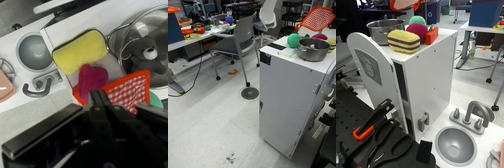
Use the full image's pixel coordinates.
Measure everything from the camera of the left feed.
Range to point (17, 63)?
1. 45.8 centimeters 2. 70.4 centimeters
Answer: 2. 70.4 centimeters
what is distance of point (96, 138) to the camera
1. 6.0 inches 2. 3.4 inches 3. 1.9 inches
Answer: 2. 3.4 inches
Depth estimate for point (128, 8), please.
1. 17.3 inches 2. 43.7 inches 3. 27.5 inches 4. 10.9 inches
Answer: 4. 10.9 inches
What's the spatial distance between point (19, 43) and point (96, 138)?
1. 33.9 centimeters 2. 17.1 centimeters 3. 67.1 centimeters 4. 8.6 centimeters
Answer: 3. 67.1 centimeters
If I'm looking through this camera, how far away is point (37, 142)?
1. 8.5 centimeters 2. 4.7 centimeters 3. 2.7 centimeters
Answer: 1. 8.5 centimeters
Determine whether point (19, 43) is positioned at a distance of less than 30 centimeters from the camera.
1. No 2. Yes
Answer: 1. No
